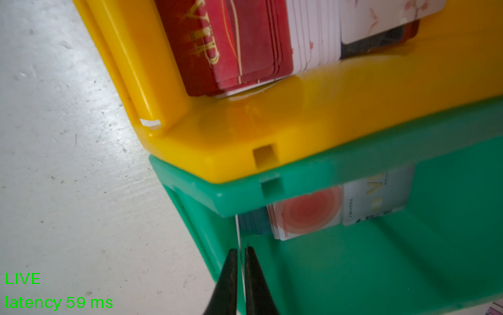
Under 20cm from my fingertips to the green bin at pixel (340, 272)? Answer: yes
